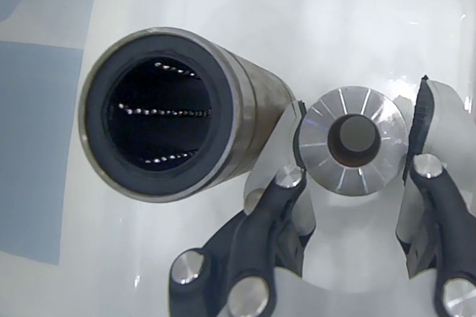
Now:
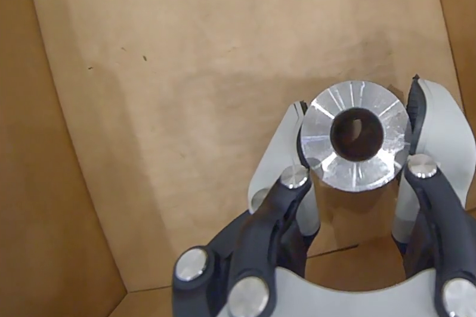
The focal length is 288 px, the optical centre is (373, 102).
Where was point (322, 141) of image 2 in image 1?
moved
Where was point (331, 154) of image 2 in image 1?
moved
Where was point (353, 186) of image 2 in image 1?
moved
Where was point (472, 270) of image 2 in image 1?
on the gripper
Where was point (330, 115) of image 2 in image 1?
moved
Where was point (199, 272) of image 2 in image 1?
on the gripper
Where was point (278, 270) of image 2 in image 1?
on the gripper
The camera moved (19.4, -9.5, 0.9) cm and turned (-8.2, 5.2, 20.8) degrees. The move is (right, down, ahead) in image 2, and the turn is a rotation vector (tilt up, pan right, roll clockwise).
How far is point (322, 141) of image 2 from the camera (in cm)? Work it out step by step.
Match in image 1: it moved, so can't triangulate
Depth by eye ≈ 10.1 cm
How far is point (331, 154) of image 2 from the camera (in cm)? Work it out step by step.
Match in image 1: it moved, so can't triangulate
Depth by eye ≈ 10.0 cm
